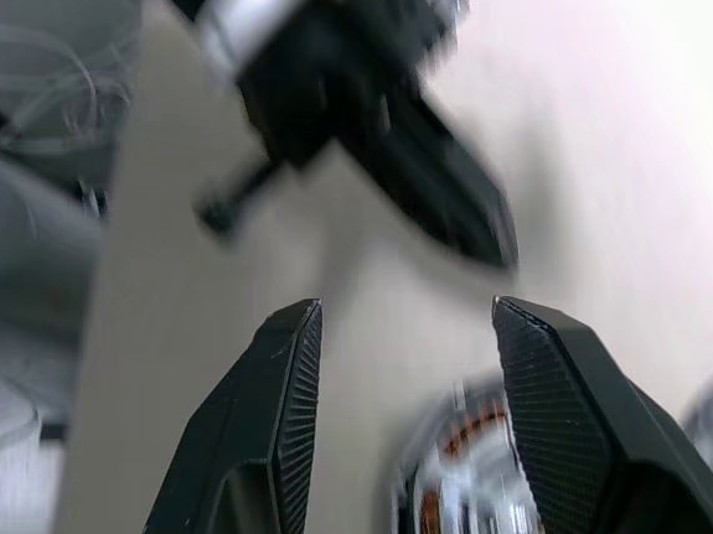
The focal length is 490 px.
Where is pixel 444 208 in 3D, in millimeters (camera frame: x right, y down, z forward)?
(27, -18, 153)

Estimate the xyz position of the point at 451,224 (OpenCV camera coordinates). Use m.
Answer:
(0.030, -0.013, 0.156)

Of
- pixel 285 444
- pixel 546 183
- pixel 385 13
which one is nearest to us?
pixel 285 444

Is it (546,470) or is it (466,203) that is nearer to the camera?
(546,470)

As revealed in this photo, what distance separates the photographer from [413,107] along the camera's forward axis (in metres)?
0.152

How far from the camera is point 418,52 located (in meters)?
0.148

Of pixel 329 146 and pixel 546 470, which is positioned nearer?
pixel 546 470

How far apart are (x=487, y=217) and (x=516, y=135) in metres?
0.118

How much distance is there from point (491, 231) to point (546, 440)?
8.9 centimetres

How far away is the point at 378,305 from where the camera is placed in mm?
196

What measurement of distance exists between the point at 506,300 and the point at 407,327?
0.321ft

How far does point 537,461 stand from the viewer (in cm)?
7.9

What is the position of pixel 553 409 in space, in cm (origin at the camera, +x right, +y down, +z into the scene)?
(2.9, 2.1, 7.3)

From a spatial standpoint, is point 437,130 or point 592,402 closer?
point 592,402

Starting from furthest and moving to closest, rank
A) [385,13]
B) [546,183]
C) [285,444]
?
[546,183] → [385,13] → [285,444]

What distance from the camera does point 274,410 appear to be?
6.5 cm

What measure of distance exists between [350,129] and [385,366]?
89 mm

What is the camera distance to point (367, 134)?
5.88 inches

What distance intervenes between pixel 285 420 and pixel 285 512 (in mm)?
11

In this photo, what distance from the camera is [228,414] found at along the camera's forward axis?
65mm

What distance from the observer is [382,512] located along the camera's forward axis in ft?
0.549

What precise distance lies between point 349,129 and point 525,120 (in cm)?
14.3

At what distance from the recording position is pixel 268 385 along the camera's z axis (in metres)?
0.068
